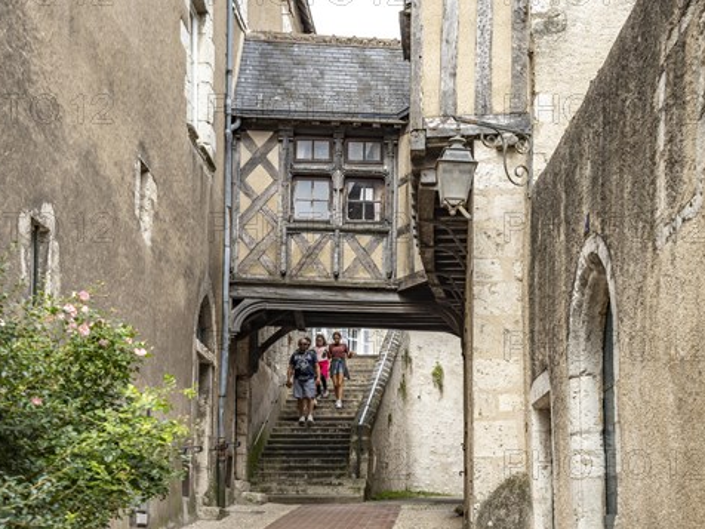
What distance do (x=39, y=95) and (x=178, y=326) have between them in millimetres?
4797

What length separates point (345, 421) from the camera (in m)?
20.1

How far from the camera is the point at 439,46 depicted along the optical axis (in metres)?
10.3

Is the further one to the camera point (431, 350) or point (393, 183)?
point (431, 350)

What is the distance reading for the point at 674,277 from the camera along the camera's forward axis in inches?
173

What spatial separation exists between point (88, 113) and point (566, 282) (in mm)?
4296

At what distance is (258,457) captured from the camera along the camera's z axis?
18.5 metres

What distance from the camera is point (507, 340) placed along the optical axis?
9873 mm

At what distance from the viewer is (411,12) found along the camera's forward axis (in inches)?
450

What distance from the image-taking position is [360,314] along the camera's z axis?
16.4 metres

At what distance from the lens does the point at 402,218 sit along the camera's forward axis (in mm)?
15713

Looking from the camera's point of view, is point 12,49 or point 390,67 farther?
point 390,67

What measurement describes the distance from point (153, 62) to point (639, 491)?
795 cm

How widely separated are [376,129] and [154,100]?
4713 mm

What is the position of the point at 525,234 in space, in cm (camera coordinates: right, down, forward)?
(132, -23, 966)

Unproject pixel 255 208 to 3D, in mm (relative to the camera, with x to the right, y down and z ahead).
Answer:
(-1213, -704, 15815)

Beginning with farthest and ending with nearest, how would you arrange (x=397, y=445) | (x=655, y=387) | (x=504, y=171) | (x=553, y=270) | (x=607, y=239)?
(x=397, y=445) → (x=504, y=171) → (x=553, y=270) → (x=607, y=239) → (x=655, y=387)

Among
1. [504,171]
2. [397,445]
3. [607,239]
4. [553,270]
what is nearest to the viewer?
[607,239]

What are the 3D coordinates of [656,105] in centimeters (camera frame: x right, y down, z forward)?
(112, -58, 465)

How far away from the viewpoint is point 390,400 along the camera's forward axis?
21.1 m

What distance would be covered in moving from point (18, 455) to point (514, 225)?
5.69 m

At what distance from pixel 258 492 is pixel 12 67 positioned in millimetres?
10206

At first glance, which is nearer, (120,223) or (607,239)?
(607,239)
